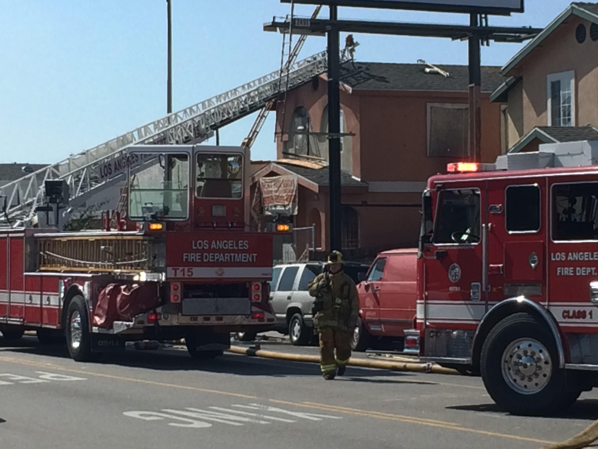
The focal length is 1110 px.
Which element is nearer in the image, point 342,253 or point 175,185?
point 175,185

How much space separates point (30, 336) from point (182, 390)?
43.2 feet

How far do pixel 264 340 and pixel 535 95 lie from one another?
10.9 meters

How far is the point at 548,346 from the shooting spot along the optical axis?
1152 cm

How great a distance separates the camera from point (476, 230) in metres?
12.4

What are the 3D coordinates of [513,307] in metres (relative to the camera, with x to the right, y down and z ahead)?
(2.30, 0.89, 11.87)

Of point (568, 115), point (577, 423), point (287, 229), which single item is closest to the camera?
point (577, 423)

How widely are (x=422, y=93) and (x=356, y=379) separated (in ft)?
75.9

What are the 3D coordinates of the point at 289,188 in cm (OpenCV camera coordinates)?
(-31, -125, 3809)

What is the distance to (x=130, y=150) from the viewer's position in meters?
18.2

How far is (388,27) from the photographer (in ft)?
93.0

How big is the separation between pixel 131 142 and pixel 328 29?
11.5 metres

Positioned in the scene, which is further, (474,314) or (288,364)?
(288,364)

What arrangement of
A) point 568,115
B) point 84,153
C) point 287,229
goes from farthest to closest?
point 84,153 > point 568,115 > point 287,229

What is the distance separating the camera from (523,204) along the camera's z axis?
11945 mm

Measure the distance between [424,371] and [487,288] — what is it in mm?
5050

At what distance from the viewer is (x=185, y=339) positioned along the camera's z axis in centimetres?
1988

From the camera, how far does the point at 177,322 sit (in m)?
17.3

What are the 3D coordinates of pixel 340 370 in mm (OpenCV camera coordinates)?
(606, 2124, 16219)

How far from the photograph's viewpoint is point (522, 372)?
38.6 feet

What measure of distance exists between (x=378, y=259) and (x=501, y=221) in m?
8.57

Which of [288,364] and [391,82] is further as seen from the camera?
[391,82]

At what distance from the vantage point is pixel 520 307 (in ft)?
38.7
